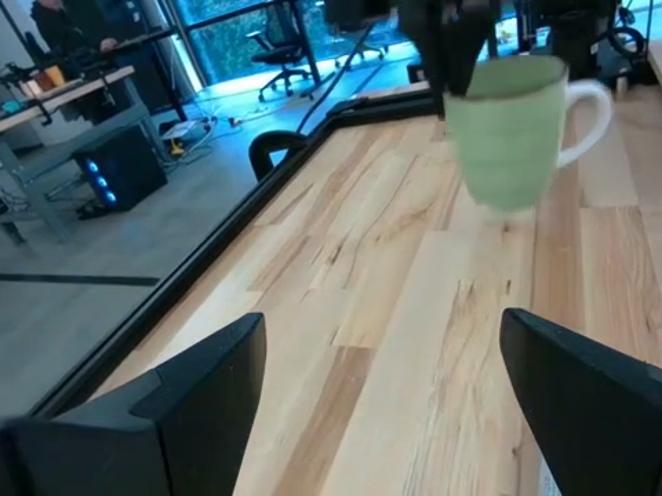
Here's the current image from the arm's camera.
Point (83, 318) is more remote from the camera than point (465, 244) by 5.8 feet.
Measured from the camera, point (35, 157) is 10.3 feet away.
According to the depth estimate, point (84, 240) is 9.9 feet from the camera.
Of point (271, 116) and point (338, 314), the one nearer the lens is point (338, 314).
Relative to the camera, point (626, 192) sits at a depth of 1.2 feet.
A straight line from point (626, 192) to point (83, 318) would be 7.6 feet long.
